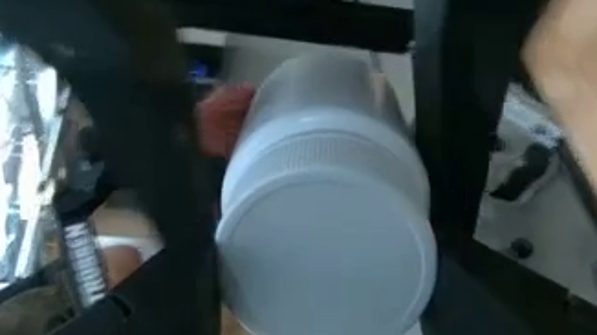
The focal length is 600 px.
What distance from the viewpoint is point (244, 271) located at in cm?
9.1

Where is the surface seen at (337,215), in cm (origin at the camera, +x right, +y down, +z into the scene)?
(0.6, 0.7, 8.7)

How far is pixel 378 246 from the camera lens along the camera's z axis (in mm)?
89

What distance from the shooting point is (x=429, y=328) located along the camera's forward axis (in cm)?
9.6

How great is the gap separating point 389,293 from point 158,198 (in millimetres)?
47

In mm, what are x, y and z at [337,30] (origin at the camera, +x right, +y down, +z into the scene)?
(35, -125, 536)

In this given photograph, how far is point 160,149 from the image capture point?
0.11 metres

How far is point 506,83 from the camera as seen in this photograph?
0.345 ft

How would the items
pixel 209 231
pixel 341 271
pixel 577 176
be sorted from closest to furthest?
pixel 341 271 → pixel 209 231 → pixel 577 176

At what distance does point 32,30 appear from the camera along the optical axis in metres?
0.10

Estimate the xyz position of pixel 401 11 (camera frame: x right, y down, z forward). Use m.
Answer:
(0.093, -0.142, 0.541)

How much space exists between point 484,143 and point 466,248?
0.082ft

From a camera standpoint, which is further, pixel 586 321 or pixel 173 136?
pixel 173 136

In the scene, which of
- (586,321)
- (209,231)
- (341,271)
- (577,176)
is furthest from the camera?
(577,176)

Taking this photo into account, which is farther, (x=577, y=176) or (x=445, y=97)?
(x=577, y=176)

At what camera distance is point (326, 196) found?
0.09 metres

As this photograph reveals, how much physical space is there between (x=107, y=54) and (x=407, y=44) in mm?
487

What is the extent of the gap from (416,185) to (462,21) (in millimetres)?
30

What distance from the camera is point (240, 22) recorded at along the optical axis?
0.51 metres

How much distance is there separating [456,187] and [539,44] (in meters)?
0.49

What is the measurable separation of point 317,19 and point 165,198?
1.437 ft

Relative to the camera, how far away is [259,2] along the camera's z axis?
1.661 ft

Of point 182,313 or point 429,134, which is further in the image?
point 429,134
